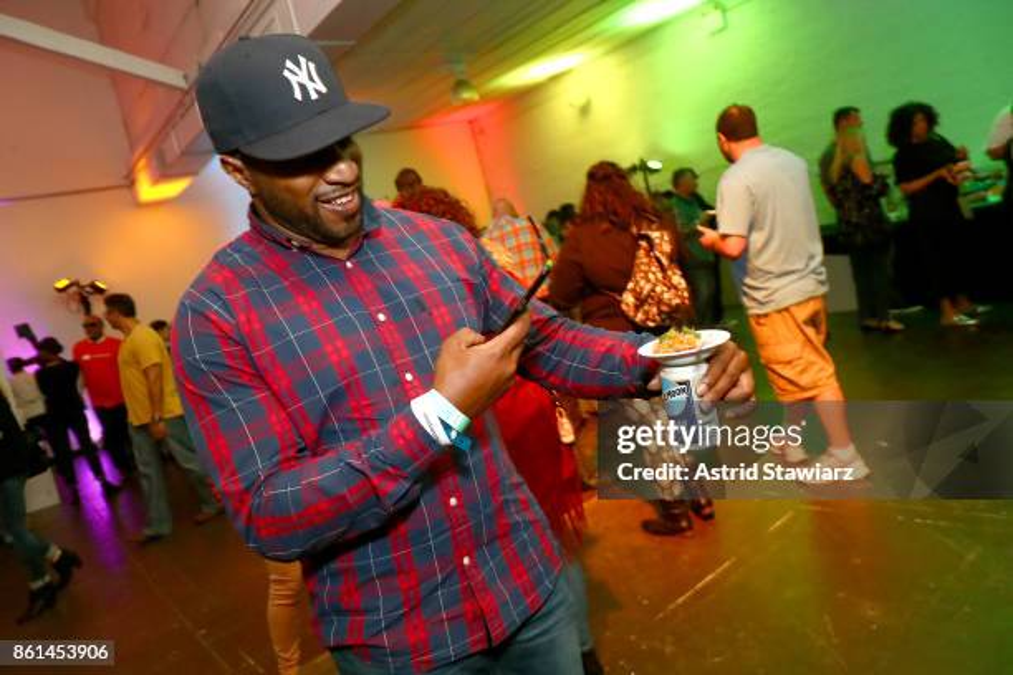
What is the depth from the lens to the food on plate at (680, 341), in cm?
123.8
